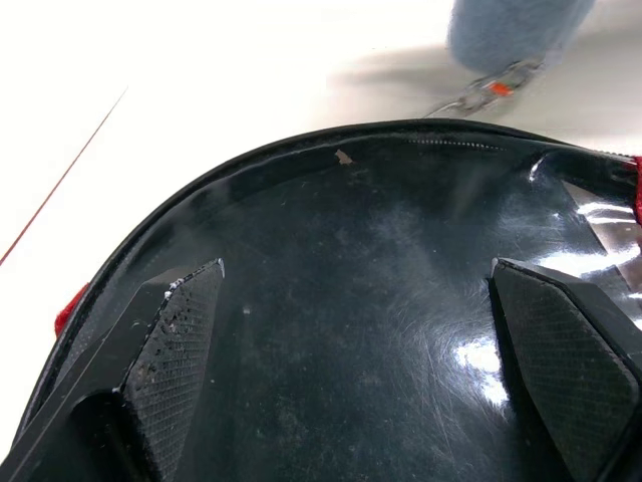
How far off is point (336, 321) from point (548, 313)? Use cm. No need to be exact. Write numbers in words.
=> five centimetres
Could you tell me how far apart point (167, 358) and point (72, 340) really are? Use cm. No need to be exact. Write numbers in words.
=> six centimetres
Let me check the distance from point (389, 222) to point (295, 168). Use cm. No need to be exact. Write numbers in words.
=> four centimetres
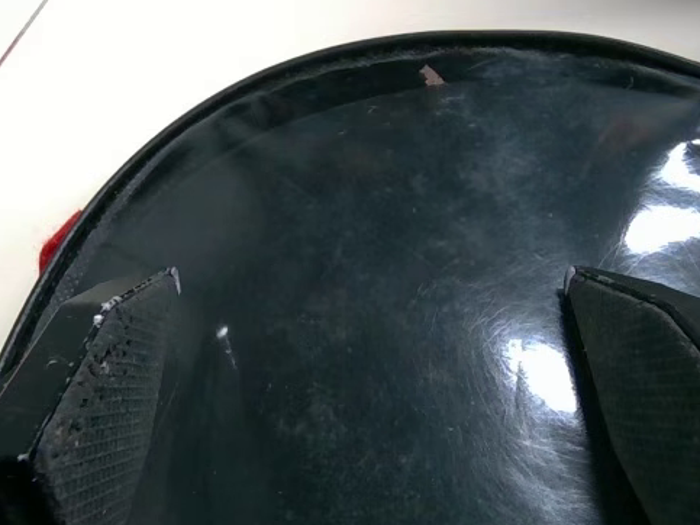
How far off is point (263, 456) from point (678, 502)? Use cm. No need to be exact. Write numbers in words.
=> six centimetres
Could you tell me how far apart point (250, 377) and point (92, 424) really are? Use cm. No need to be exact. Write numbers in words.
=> four centimetres
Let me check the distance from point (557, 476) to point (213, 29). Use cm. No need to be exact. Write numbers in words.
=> fifteen centimetres
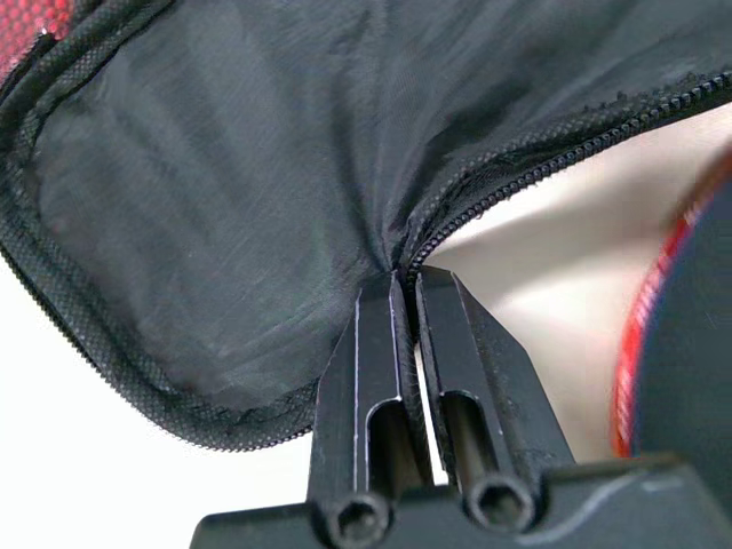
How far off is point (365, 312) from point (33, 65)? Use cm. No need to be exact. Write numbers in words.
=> sixteen centimetres
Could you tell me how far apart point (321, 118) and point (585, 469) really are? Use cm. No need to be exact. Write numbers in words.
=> ten centimetres
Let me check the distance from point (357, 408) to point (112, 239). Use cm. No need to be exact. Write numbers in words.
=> eleven centimetres
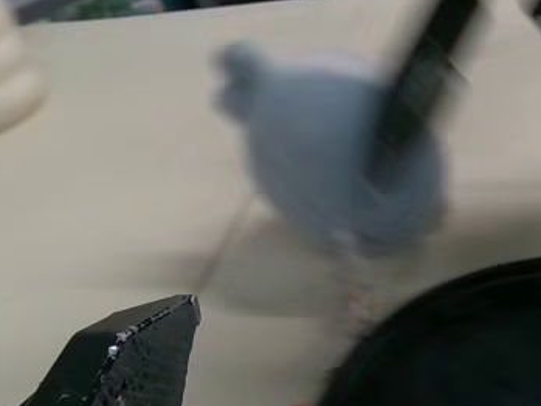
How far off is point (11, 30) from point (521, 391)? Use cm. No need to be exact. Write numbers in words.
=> forty-four centimetres
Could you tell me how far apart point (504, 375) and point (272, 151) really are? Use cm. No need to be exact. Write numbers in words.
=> eleven centimetres
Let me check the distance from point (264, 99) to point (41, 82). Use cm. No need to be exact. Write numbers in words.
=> thirty-three centimetres
